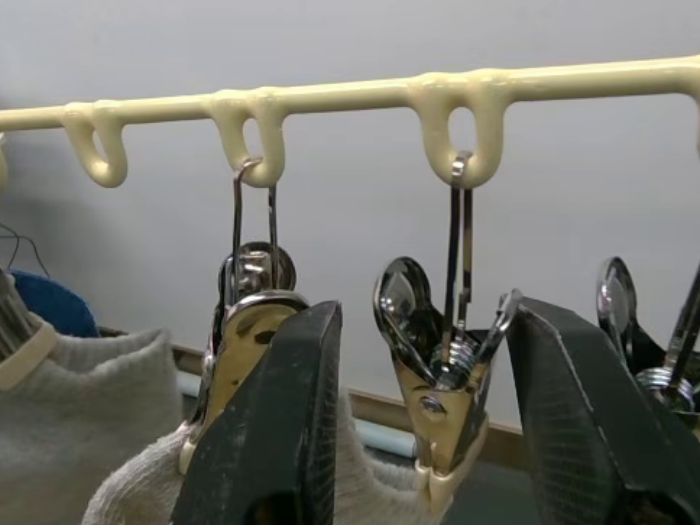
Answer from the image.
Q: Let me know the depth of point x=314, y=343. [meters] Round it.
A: 0.08 m.
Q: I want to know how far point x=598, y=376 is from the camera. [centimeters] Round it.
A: 7 cm.
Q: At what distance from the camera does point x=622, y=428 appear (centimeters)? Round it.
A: 6 cm.
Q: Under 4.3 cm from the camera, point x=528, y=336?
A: No.
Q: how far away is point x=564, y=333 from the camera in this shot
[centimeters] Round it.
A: 8 cm.
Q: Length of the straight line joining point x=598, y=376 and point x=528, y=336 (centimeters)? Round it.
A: 2 cm.
